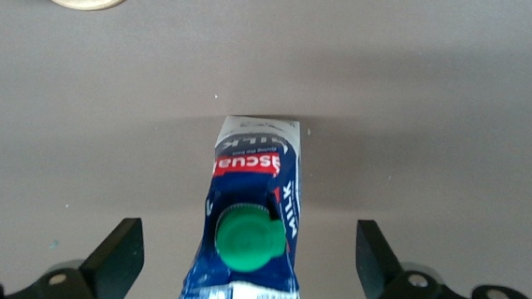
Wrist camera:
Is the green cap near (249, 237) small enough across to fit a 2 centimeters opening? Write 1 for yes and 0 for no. 0
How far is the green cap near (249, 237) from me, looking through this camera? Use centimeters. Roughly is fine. About 18 centimeters from the camera.
